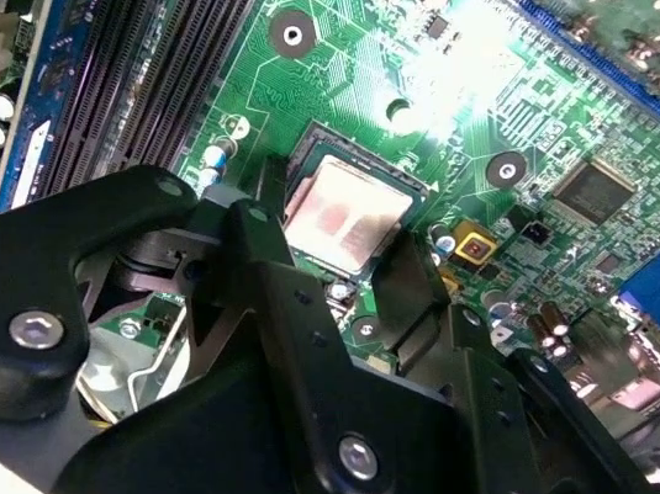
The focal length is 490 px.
> So how far away from us is the cpu near <344, 216> in this picture? Report lengths in inches.
6.0
> So how far away from us is pixel <443, 180> in this picture? Report lengths in inches.
6.0
> So how far away from us is pixel <549, 31> in this picture? Report lengths in inches.
4.9
> So how far away from us is pixel <534, 30> in this picture? Report lengths in inches.
5.1
> So how far away from us is pixel <441, 250> in this picture? Report lengths in inches.
6.2
> So how far away from us is pixel <568, 488> in this picture? Report lengths in inches.
3.9
> the depth at pixel <106, 16>? Report lengths in inches.
4.5
> What distance separates pixel <460, 391> from the camera? Report lengths in inches.
3.6
